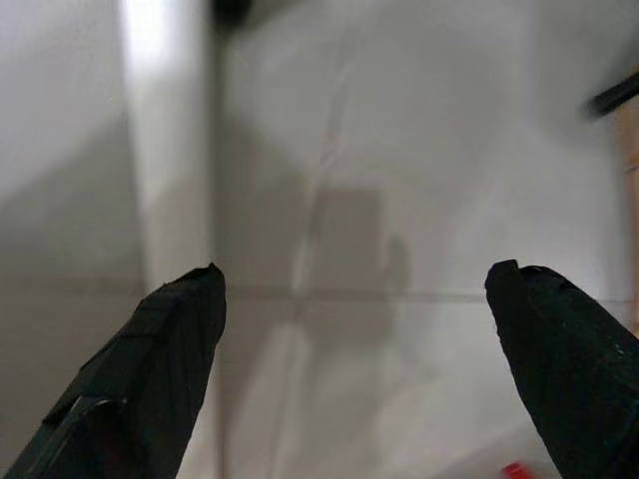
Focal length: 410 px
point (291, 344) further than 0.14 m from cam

Yes

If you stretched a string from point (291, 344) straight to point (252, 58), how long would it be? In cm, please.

17.7 cm

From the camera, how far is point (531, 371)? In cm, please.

8.0 cm

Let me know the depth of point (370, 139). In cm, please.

26.9 cm

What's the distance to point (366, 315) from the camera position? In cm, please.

30.1 cm

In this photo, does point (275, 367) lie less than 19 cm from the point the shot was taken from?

No

